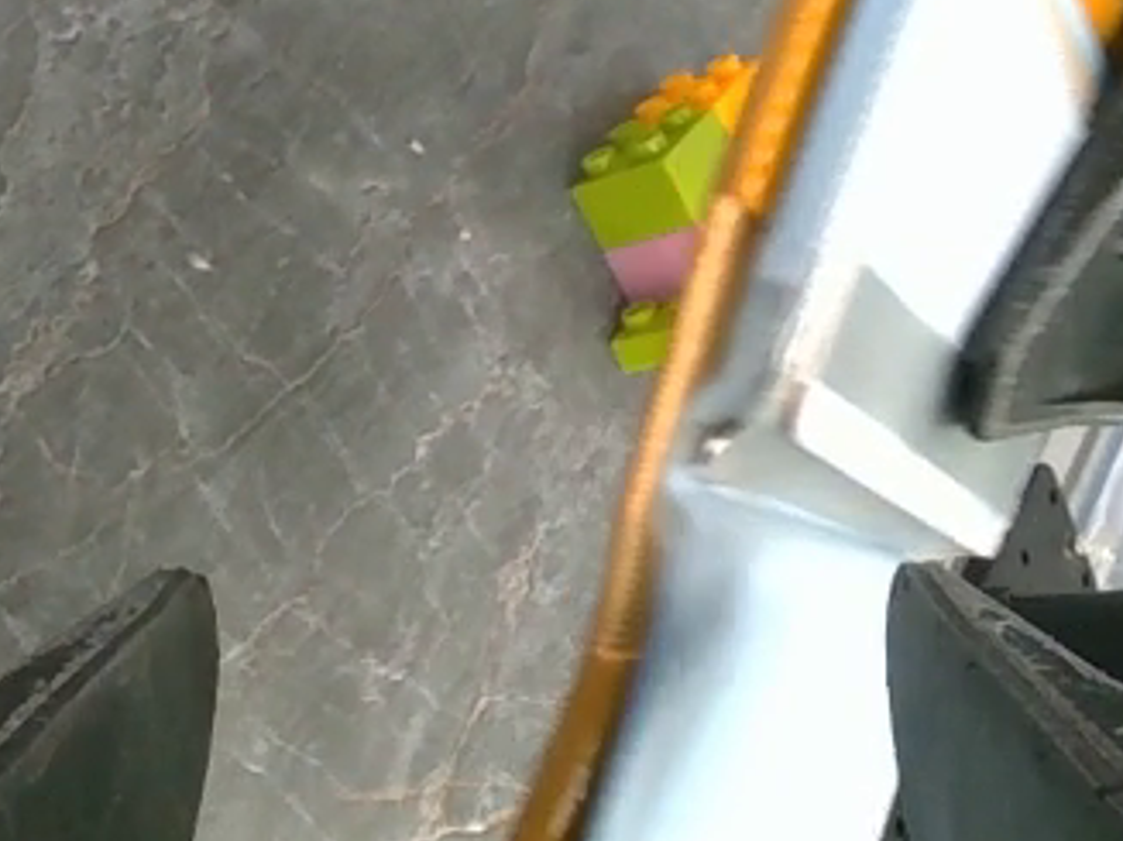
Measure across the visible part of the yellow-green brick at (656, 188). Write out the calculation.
True span ≈ 2.9 cm
Opposite edges: (637, 122), (669, 231)
Span in the image = √((669 − 637)² + (231 − 122)²) = 114 px
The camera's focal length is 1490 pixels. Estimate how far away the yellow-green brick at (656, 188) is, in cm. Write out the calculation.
Distance = focal length × true span ÷ span in the image = 1490 × 2.9 ÷ 114 = 37.9 cm
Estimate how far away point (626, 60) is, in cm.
41.8
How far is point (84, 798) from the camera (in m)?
0.11
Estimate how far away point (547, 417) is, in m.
0.37
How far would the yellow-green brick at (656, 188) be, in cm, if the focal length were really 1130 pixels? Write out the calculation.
Distance = focal length × true span ÷ span in the image = 1130 × 2.9 ÷ 114 = 28.7 cm
